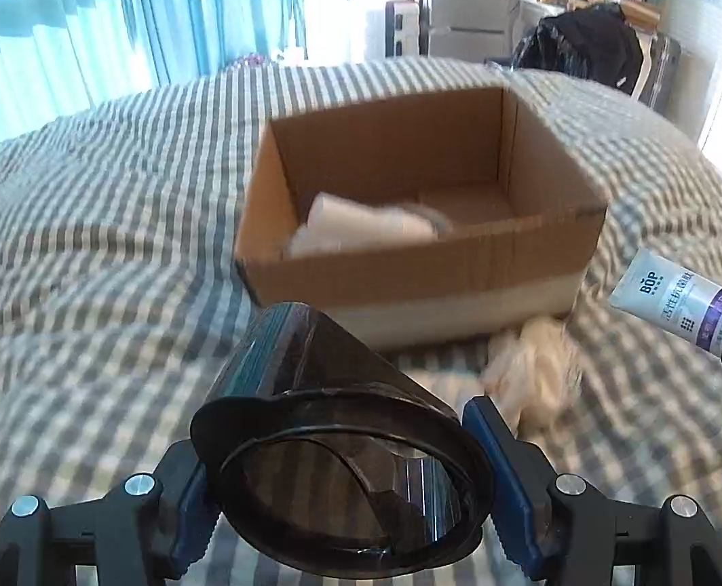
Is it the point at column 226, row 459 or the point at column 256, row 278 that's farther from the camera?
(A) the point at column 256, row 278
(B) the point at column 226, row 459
(A) the point at column 256, row 278
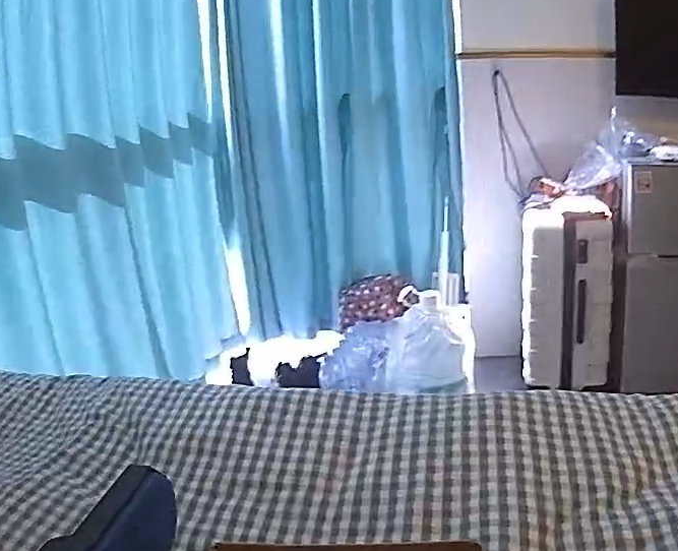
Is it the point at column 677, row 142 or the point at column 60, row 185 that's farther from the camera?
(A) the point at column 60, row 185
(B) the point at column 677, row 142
(B) the point at column 677, row 142
